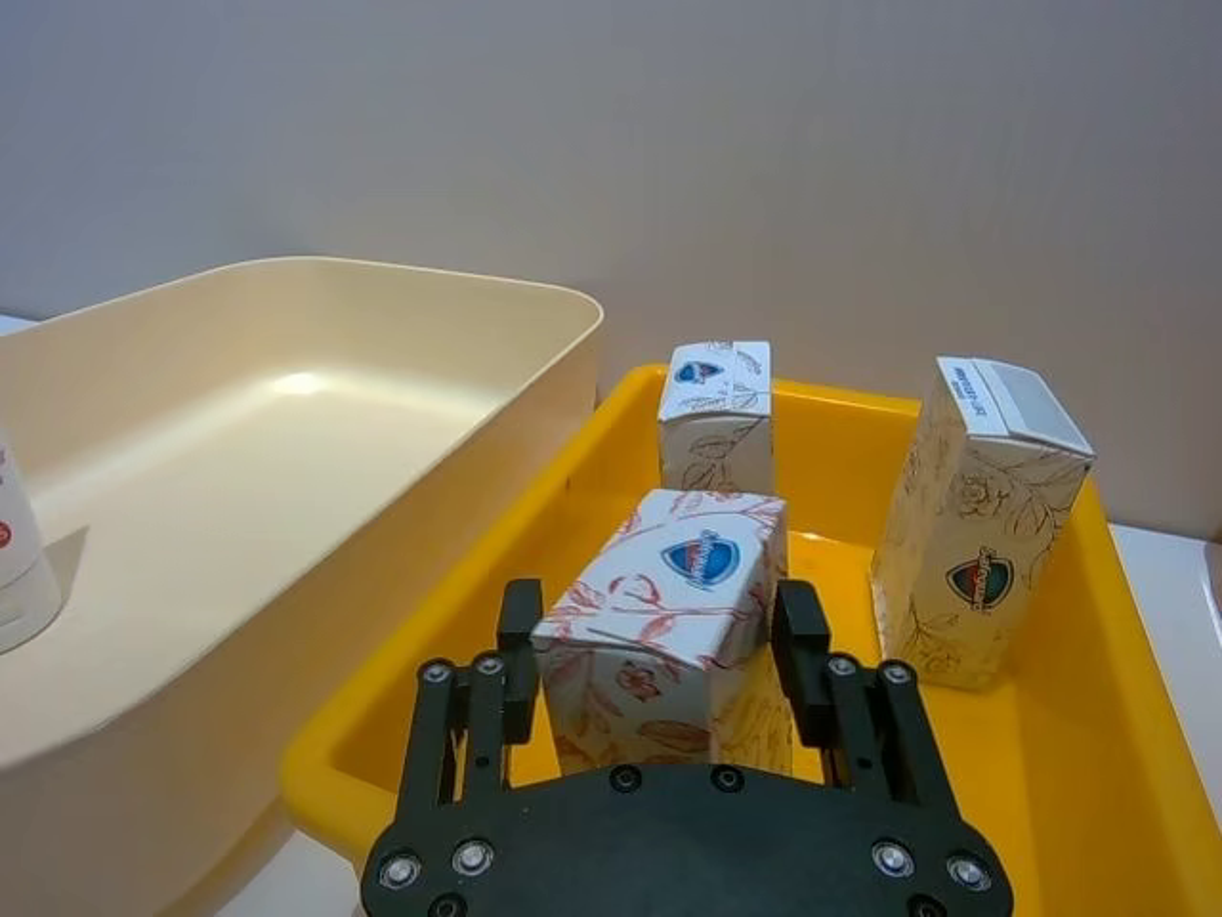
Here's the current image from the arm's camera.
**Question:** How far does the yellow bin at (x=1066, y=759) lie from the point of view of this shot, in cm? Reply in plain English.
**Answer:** From where the picture was taken, the yellow bin at (x=1066, y=759) is about 19.7 centimeters away.

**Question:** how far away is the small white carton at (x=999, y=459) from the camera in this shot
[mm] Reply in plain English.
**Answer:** The distance from the camera to the small white carton at (x=999, y=459) is 215 millimeters.

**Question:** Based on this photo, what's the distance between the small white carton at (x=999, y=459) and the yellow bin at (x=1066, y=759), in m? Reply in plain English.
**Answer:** From the small white carton at (x=999, y=459) to the yellow bin at (x=1066, y=759) it is 0.082 meters.

